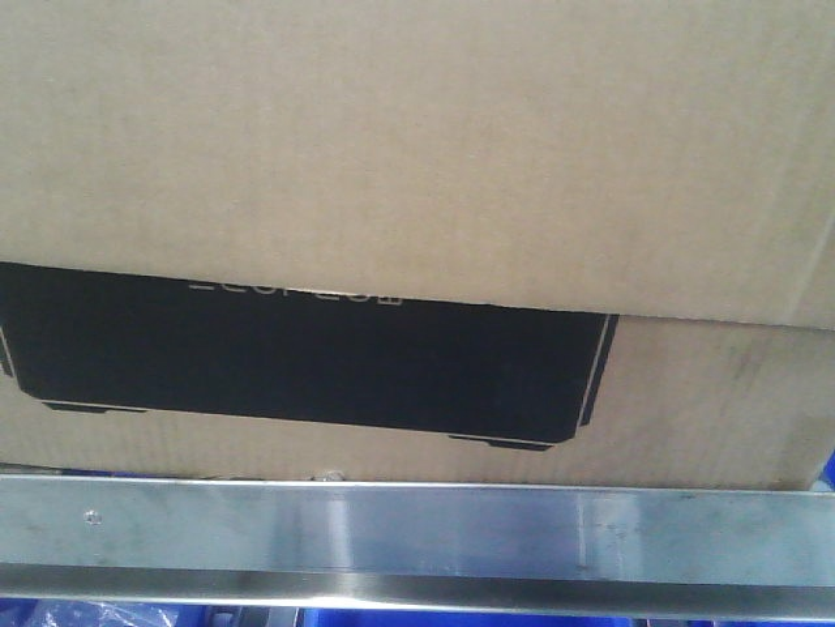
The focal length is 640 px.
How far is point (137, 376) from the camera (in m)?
0.277
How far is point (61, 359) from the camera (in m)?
0.274
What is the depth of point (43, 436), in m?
0.297
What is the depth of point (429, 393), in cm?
27.5
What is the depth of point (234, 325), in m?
0.259
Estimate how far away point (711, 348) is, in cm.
25.5
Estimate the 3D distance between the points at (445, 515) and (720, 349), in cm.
14.5
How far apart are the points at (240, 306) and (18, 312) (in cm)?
9.2
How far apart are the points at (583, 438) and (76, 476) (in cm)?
23.8
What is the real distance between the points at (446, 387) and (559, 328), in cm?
5.4
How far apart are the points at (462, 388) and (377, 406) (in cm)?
3.8
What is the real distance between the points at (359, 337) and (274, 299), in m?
0.037
